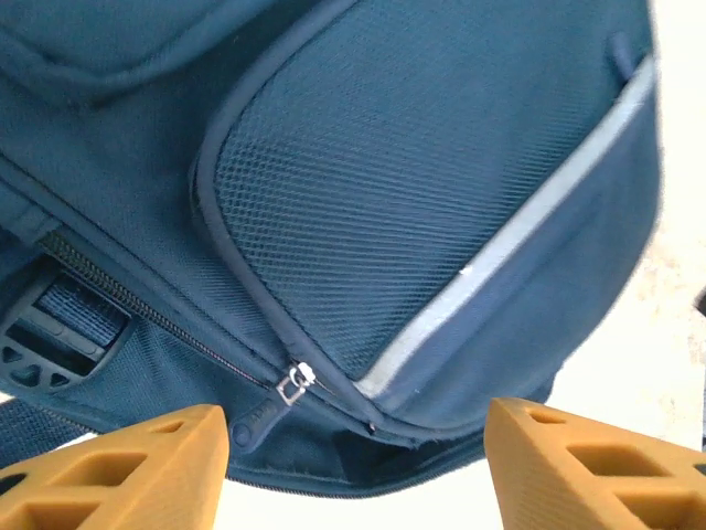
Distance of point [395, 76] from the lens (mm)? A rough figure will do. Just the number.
135
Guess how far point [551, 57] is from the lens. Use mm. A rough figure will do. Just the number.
176
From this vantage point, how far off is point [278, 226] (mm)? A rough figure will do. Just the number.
124
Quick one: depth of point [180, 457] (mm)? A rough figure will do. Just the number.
72
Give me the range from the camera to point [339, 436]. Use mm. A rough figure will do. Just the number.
193
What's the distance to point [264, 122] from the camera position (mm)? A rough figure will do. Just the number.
114
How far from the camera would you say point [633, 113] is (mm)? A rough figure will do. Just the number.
204
